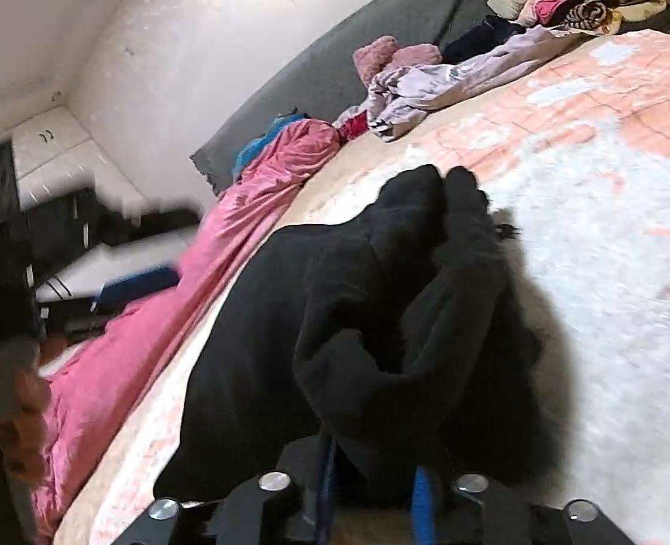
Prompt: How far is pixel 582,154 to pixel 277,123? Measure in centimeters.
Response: The distance is about 204.8 cm.

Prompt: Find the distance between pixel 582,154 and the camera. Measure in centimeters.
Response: 21.8 cm, roughly.

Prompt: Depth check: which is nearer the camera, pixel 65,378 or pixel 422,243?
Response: Pixel 422,243, I think.

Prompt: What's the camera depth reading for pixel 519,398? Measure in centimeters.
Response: Estimated at 10.9 cm.

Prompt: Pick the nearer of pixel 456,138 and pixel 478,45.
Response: The closer one is pixel 456,138.

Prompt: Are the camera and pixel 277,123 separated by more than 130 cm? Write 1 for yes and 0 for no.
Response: 1

